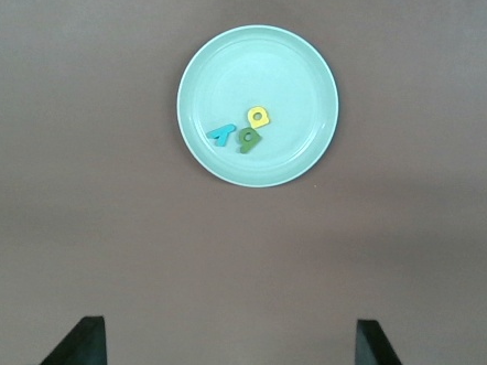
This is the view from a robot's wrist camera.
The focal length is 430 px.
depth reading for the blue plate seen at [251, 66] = 53 centimeters.
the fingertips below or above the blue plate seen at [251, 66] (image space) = Below.
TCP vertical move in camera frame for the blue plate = Up.
